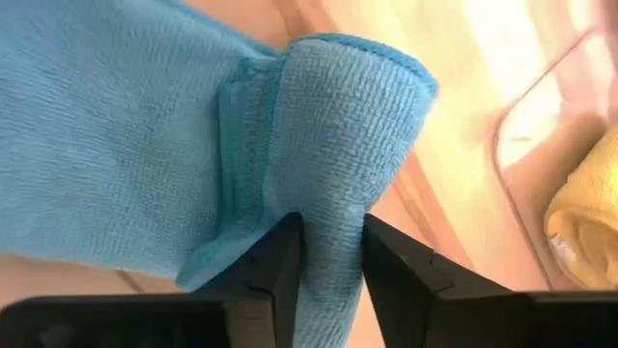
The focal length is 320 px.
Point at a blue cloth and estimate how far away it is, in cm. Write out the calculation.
Position in the image: (185, 131)
Edge pixels: (146, 272), (224, 27)
Apparent span = √((224 − 146)² + (272 − 27)²) = 257 px
Real span ≈ 10.0 cm
Distance = focal length × real span ÷ apparent span = 320 × 10.0 ÷ 257 = 12.5 cm
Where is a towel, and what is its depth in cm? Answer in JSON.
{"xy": [582, 212], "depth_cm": 19.2}
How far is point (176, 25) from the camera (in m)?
0.113
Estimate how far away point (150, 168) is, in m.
0.117
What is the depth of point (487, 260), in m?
0.207
